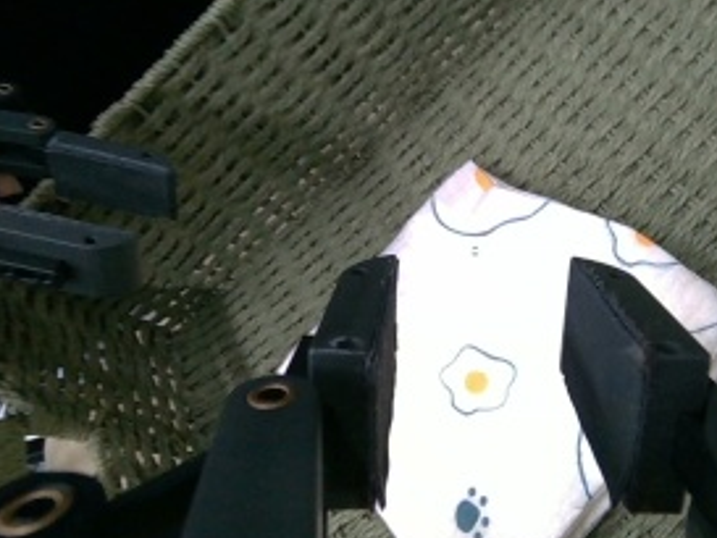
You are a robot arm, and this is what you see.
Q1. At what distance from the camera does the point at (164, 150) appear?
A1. Approx. 28.1 cm

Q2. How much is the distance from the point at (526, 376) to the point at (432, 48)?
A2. Approx. 18.3 cm

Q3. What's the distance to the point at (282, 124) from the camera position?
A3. Approx. 29.6 cm

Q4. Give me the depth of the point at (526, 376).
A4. Approx. 21.0 cm

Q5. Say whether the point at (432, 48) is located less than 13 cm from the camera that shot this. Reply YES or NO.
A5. NO

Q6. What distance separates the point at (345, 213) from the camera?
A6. Approx. 32.1 cm

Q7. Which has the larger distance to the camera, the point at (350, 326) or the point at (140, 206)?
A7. The point at (140, 206)

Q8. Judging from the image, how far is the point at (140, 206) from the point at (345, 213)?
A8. Approx. 13.4 cm

